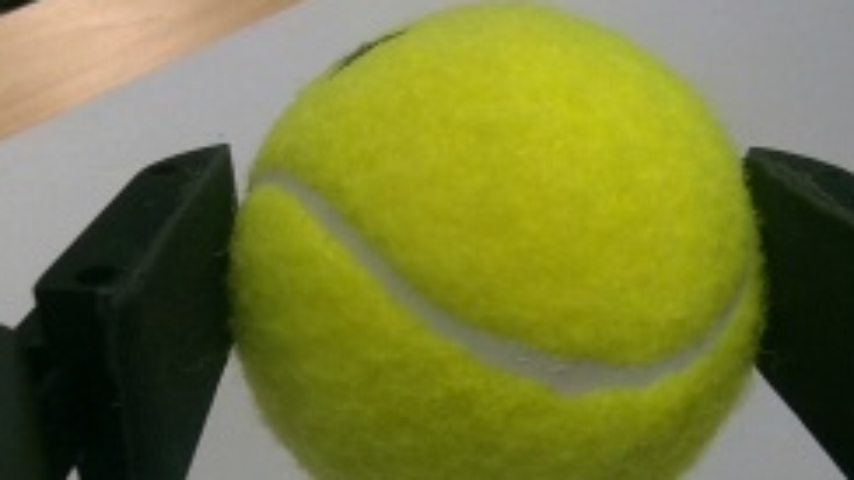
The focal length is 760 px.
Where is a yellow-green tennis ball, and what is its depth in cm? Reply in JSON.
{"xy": [495, 271], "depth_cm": 8.2}
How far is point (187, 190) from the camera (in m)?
0.094
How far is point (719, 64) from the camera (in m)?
0.345
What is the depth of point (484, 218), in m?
0.082
